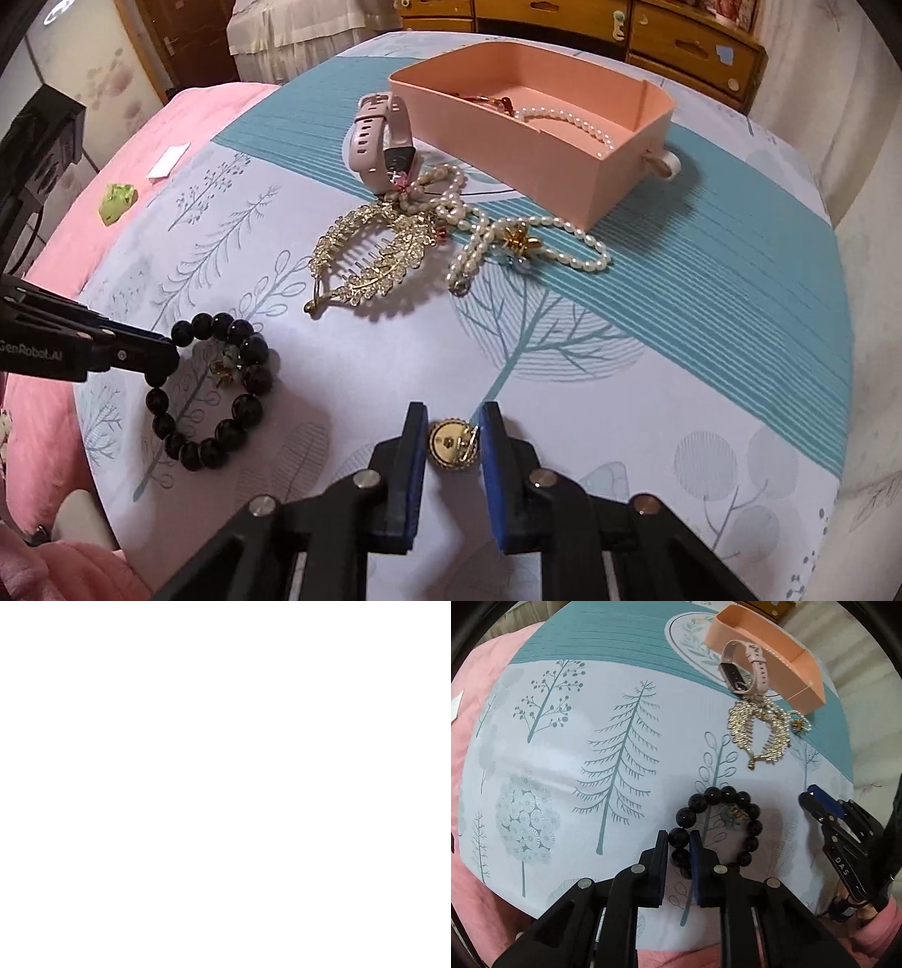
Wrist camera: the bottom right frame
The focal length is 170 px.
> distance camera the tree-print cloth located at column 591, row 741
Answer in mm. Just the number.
131
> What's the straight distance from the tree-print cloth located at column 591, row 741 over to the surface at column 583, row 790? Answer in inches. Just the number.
1.6
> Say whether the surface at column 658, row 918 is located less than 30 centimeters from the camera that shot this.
Yes
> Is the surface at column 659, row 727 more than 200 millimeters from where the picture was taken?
No
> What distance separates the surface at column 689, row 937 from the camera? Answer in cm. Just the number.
13.8
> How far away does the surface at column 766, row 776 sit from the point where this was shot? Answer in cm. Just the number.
16.4
